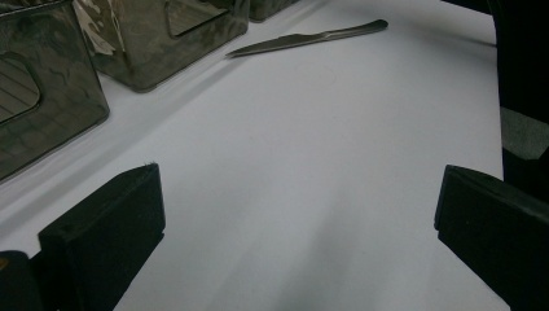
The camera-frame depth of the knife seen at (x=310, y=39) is 30 cm.
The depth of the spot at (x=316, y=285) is 14 cm.
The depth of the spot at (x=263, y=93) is 24 cm.
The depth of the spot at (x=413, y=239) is 16 cm.
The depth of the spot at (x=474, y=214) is 7 cm.
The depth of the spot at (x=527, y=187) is 30 cm.
